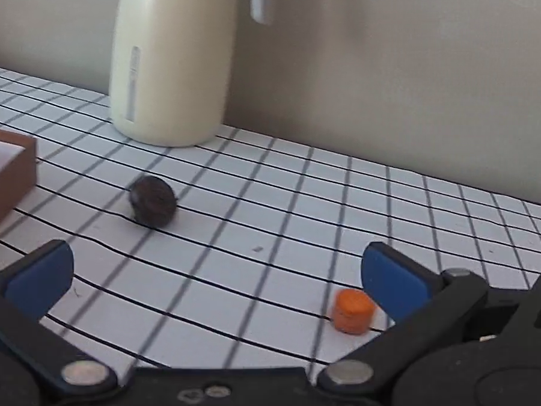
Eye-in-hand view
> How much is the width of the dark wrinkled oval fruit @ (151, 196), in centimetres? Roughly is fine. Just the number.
4
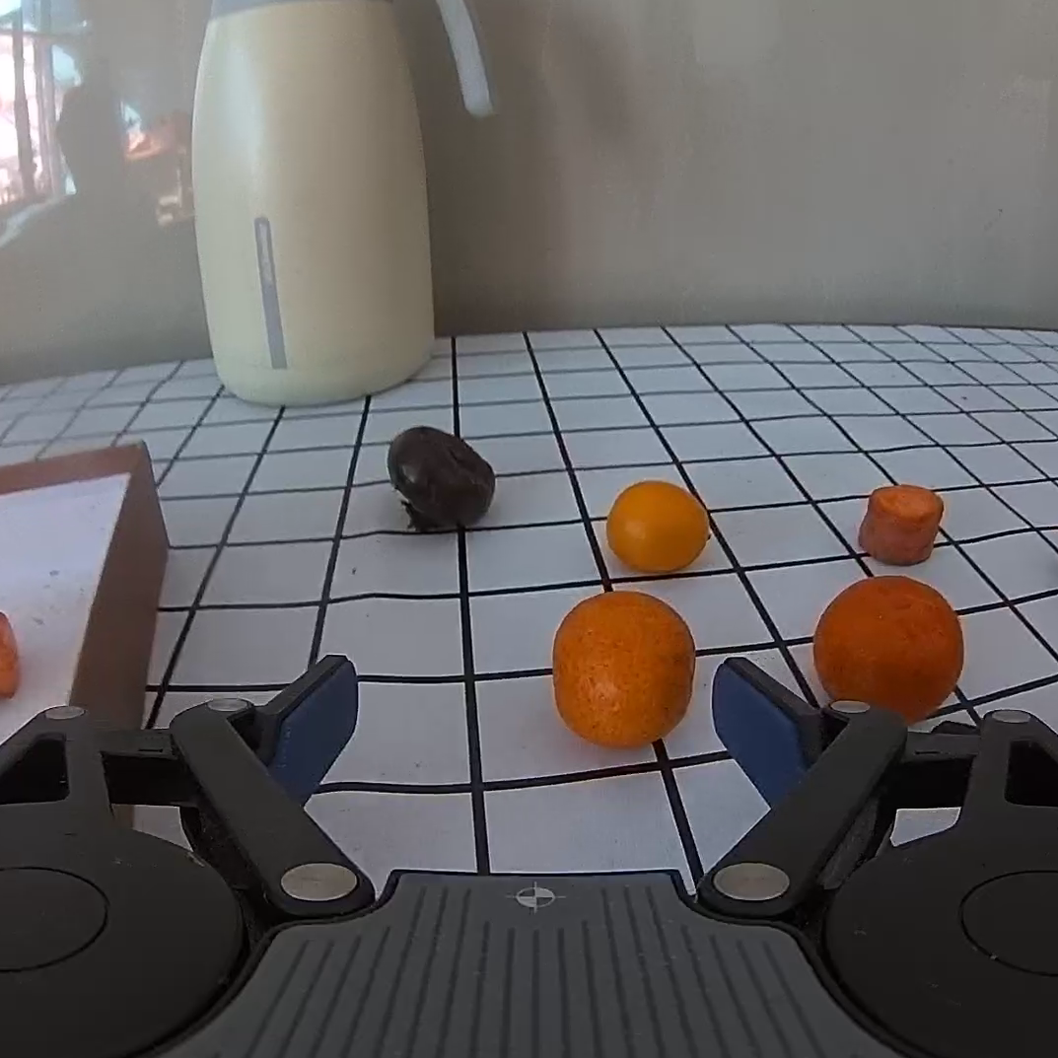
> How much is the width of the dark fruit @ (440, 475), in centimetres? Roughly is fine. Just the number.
4
